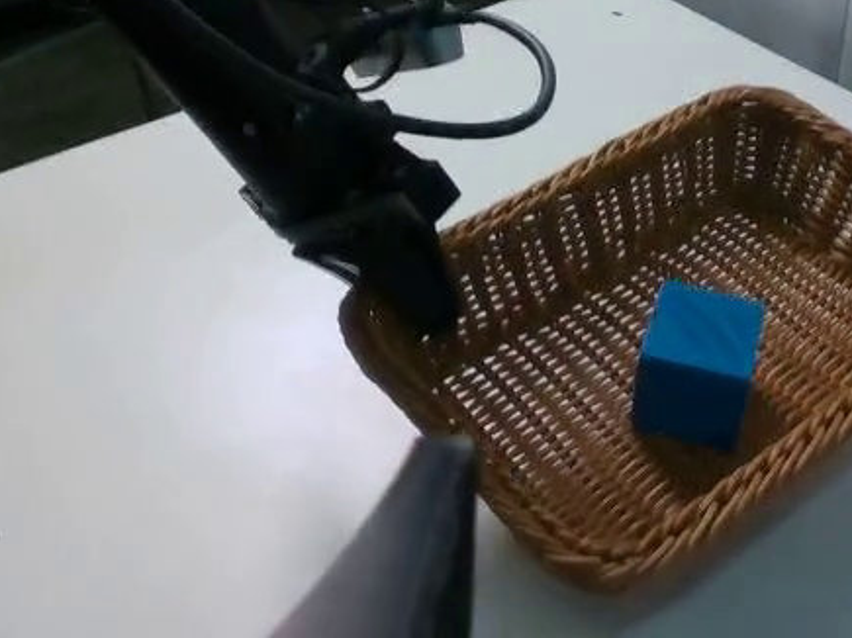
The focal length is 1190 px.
Q: In a 1x2 grid whose cells are indexed by increasing x, which cell contains the blue cube at (696,363), column 0 or column 1?
A: column 1
Q: Someone sees this photo reflected in a mirror. Which half, left or right, should they look at to find the blue cube at (696,363)?
A: left
